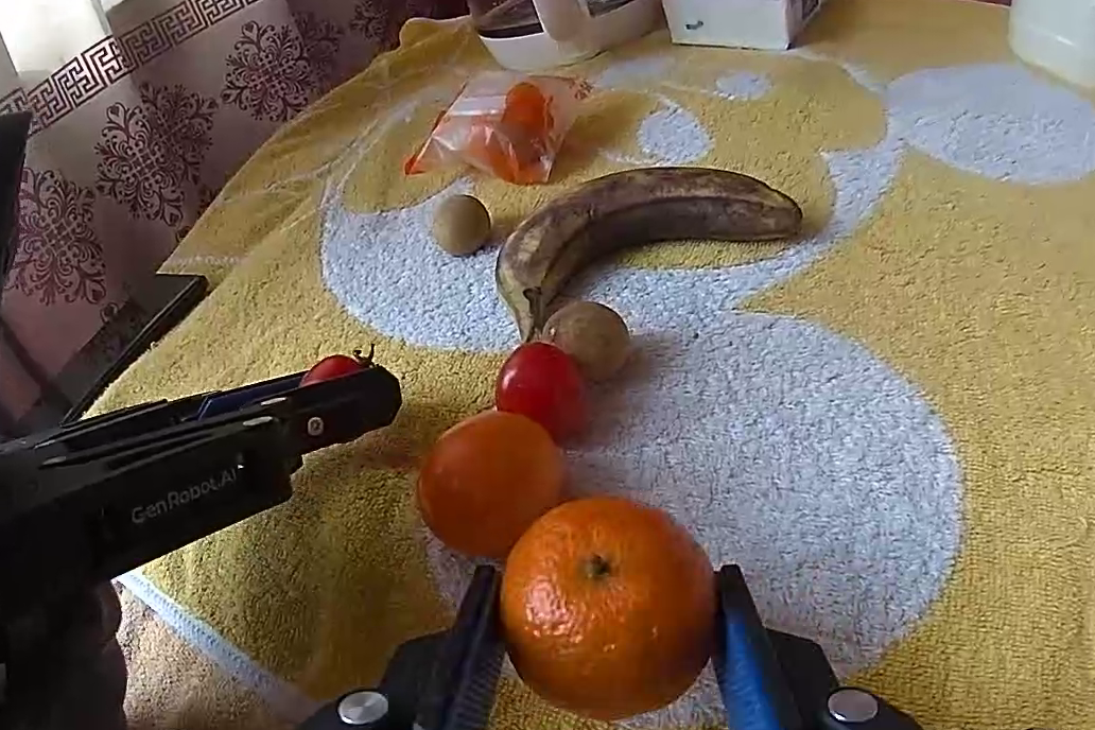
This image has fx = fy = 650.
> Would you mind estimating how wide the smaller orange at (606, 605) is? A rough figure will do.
4cm.
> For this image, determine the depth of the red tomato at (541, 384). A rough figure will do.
19cm.
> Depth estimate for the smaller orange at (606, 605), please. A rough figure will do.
10cm.
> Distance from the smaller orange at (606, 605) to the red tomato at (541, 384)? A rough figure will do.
10cm.
